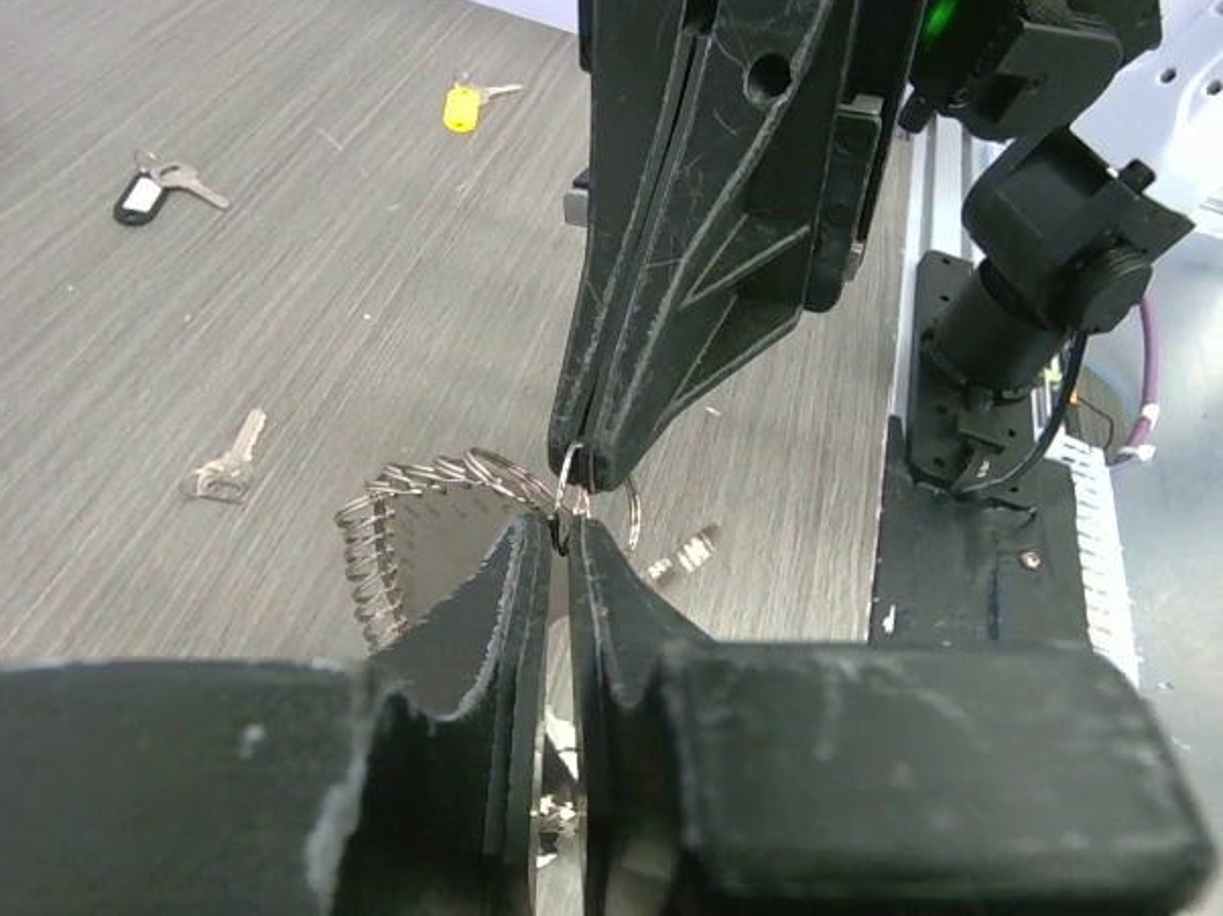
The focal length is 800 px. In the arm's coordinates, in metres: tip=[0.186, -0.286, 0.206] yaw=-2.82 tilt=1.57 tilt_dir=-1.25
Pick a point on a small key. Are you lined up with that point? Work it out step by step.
Small key: pixel (173, 175)
Spot straight below the gripper: (497, 805)
Gap right in the picture ≈ -0.213 m
Gap up in the picture ≈ 0.342 m
Picture right, in the arm's axes = (cos(yaw), sin(yaw)) = (cos(-2.82), sin(-2.82)) = (-0.949, -0.316)
Picture up, in the arm's axes = (-sin(yaw), cos(yaw)) = (0.316, -0.949)
Move = gap right × picture right + gap up × picture up = -0.213 × (-0.949, -0.316) + 0.342 × (0.316, -0.949) = (0.310, -0.257) m
New position = tip + move = (0.186, -0.286) + (0.310, -0.257) = (0.496, -0.543) m
Distance to move = √(0.310² + (-0.257)²) = 0.403 m
Lined up (within 0.02 m)? 0.403 ≥ 0.02, so no
